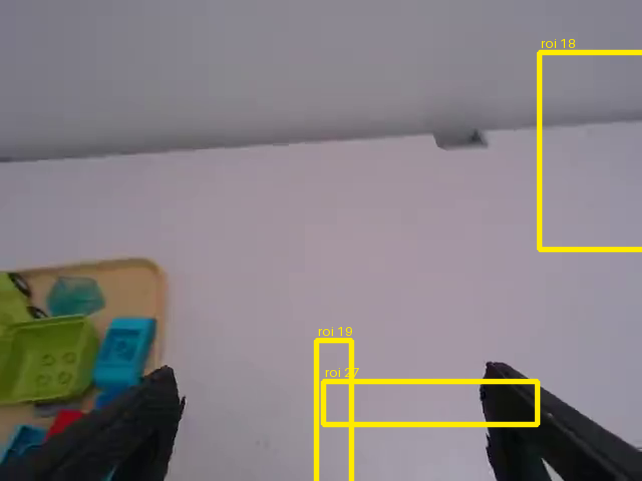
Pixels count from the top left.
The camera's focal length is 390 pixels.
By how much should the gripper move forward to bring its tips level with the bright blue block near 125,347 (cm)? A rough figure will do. 18
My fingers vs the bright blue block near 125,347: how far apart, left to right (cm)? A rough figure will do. left 17
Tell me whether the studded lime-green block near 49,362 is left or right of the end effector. left
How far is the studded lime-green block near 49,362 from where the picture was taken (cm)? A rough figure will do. 31
